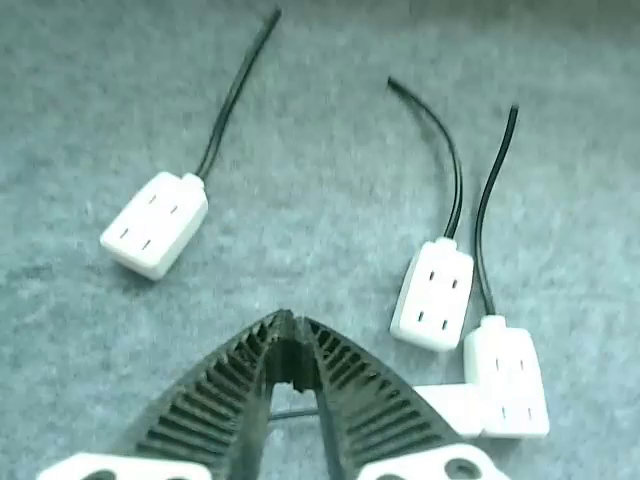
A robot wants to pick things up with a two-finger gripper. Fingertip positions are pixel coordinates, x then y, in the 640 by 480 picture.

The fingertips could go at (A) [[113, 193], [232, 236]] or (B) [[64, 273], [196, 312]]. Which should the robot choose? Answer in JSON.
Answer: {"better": "A", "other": "slips"}

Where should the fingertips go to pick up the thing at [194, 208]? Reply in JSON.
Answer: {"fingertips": [[123, 201], [213, 248]]}

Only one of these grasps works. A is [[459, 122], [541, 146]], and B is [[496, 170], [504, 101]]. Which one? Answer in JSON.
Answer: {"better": "A", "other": "finger_hits_object"}

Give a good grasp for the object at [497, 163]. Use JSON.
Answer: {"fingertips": [[475, 157], [512, 169]]}

